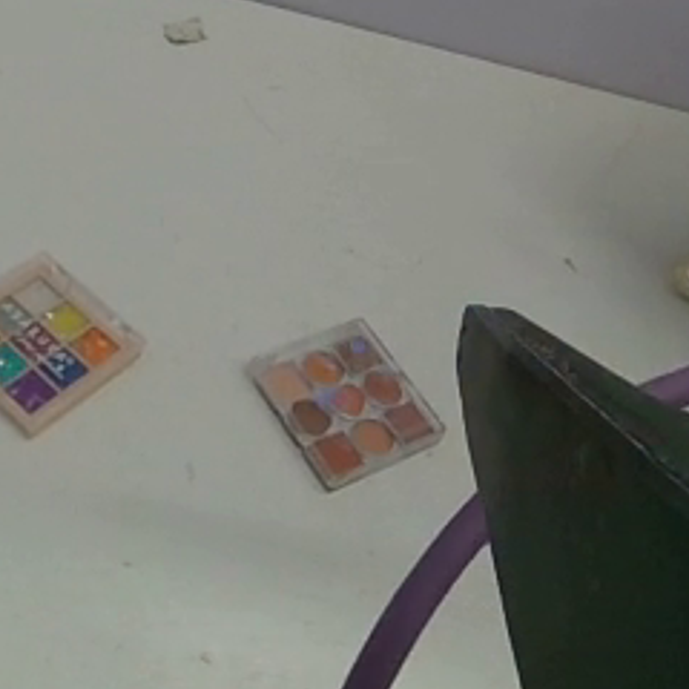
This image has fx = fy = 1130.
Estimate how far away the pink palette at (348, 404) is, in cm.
53.2
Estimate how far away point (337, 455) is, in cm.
49.9
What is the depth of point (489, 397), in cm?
13.6
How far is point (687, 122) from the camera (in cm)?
73.1
